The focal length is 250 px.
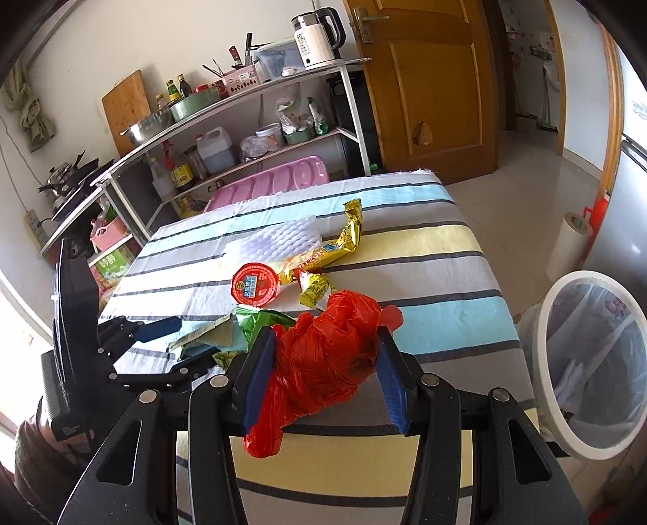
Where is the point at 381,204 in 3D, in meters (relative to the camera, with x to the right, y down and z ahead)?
(0.078, -0.088, 0.311)

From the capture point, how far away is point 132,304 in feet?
1.02

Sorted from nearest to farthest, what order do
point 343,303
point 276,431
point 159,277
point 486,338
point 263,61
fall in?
point 276,431, point 343,303, point 486,338, point 159,277, point 263,61

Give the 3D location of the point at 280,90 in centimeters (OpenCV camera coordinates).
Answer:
(-17.3, -76.4, 83.5)

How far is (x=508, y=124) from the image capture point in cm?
170.8

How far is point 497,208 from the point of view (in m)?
0.98

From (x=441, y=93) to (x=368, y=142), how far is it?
46.1cm

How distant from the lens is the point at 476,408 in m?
0.06

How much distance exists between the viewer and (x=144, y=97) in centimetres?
74.6

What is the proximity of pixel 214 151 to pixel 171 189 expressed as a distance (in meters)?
0.30

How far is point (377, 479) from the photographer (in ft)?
0.37

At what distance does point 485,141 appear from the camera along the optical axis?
1.04 metres

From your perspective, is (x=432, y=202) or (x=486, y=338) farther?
(x=432, y=202)

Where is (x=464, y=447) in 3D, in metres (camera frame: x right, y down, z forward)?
(0.090, 0.112, 0.109)

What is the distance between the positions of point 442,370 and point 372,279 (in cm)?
10.6

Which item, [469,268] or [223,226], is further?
[223,226]

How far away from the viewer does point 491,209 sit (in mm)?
983

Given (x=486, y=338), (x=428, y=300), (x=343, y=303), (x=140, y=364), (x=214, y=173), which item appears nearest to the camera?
(x=343, y=303)

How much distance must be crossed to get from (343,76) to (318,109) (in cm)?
34.1

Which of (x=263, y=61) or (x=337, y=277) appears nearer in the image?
(x=337, y=277)

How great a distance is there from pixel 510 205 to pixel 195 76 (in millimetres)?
1707

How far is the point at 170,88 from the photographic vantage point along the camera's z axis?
79.2 centimetres

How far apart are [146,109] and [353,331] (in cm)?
138.6
